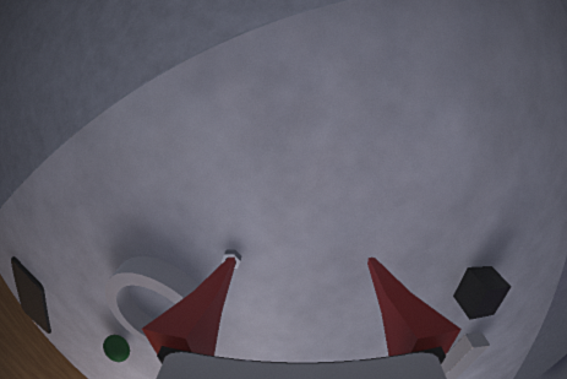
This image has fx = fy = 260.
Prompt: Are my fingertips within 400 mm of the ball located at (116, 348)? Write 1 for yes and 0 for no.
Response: 1

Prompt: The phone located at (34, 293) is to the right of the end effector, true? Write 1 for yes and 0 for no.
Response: 0

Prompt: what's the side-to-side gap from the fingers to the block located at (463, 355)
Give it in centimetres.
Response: Right 19.6 cm.

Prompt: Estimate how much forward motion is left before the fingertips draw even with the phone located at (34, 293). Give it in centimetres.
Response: 1.3 cm.

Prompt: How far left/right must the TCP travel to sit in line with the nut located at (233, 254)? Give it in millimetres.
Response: Left 49 mm.

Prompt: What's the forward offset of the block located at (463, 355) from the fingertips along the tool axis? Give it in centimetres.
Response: 1.9 cm.

